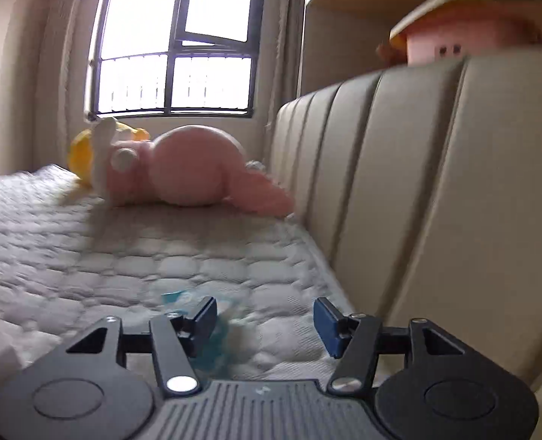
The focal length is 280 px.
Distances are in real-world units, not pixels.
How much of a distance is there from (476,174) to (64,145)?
2458 mm

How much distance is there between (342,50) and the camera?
110.2 cm

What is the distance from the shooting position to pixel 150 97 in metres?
1.875

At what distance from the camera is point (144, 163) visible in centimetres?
58.2

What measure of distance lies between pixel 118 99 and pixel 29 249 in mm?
1924

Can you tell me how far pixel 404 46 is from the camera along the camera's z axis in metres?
0.476

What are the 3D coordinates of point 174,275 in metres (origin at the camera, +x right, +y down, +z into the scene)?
(-0.132, 0.076, 0.365)

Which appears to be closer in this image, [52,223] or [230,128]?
[52,223]

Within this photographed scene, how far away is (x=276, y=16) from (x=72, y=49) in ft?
5.382

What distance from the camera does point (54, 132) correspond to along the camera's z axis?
1.631 m

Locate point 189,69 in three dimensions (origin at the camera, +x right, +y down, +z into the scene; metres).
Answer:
(-0.608, -1.150, 1.844)

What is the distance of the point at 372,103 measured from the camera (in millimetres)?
377

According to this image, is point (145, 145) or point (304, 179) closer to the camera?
point (145, 145)

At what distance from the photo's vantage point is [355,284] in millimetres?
380

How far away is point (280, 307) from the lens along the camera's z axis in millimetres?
322

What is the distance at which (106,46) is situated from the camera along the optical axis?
66.07 inches

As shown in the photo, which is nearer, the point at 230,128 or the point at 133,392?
the point at 133,392

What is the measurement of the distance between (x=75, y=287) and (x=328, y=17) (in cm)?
138.9

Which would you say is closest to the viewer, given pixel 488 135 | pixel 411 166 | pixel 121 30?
pixel 488 135

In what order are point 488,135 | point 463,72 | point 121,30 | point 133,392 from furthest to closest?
point 121,30
point 463,72
point 488,135
point 133,392

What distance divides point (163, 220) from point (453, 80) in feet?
1.820

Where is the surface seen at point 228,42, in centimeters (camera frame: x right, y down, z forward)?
(-29.8, -129.4, 172.9)

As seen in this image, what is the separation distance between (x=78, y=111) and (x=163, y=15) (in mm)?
1016
